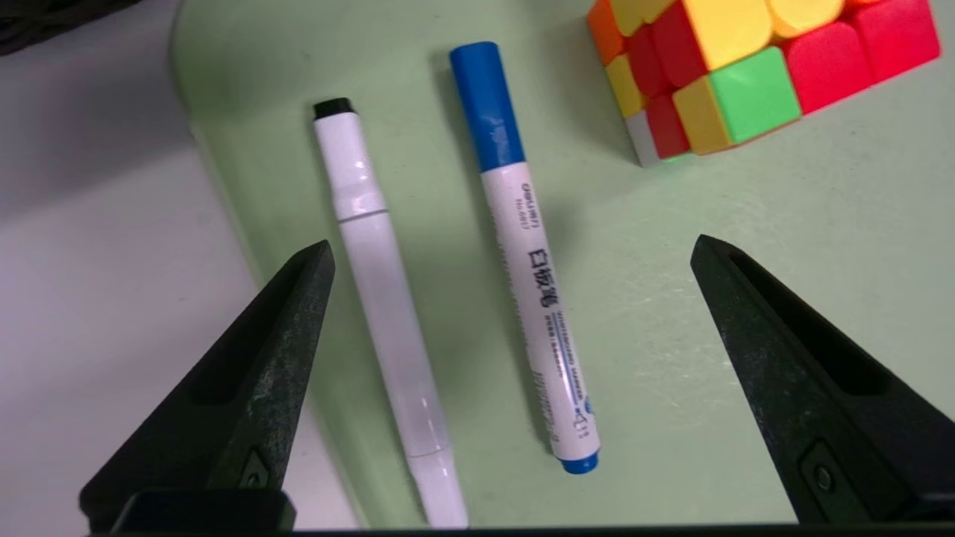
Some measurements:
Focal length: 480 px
the blue-capped marker at (530,277) depth: 15.4 centimetres
width of the blue-capped marker at (530,277): 1.5 centimetres
length (the blue-capped marker at (530,277)): 14.6 centimetres
dist the black-capped marker at (377,298) to the blue-capped marker at (530,277): 4.9 centimetres
the black-capped marker at (377,298) observed depth: 15.4 centimetres
